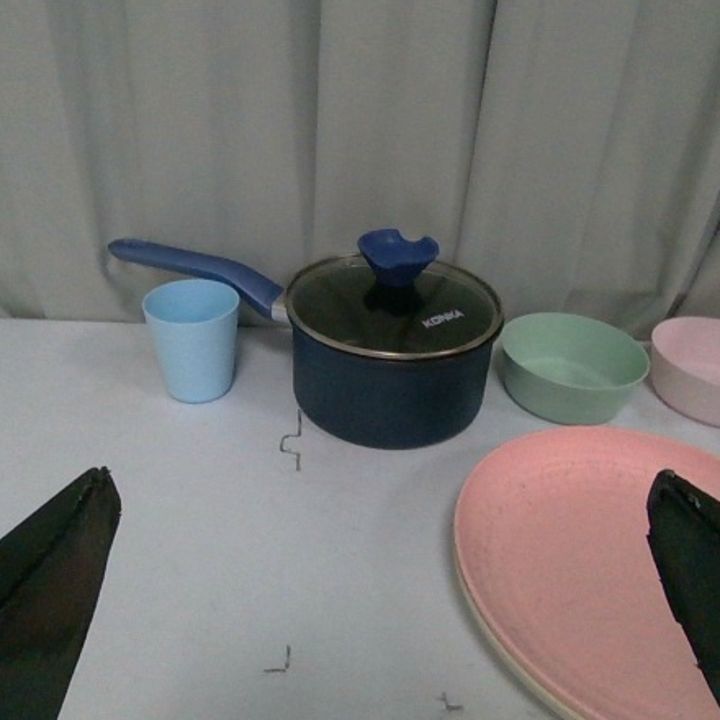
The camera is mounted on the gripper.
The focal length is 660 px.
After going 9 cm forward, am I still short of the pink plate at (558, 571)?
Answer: yes
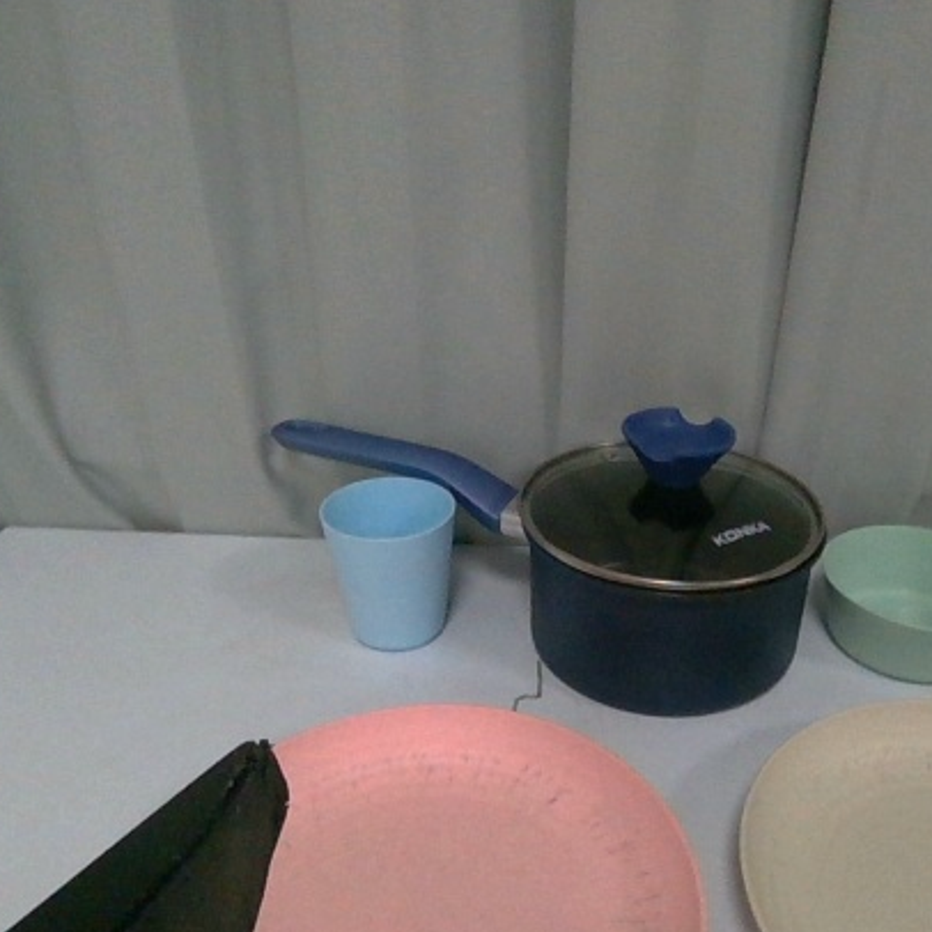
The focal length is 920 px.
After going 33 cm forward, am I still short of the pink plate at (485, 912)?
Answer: no
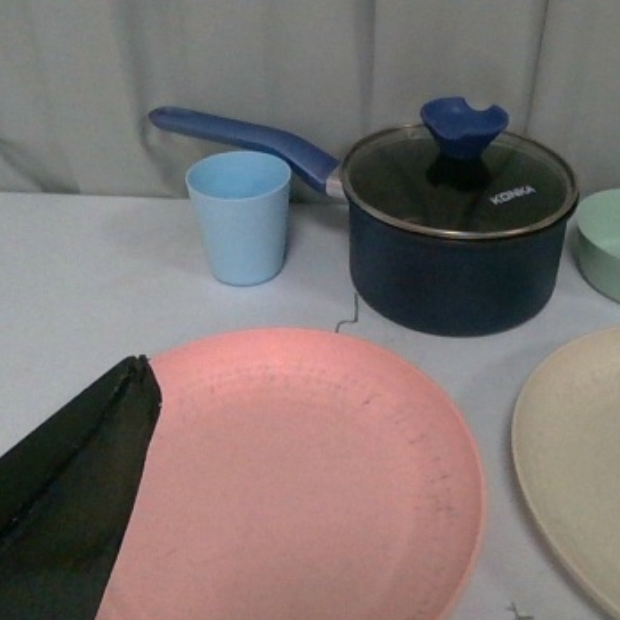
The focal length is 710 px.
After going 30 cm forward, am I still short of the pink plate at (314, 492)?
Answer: no
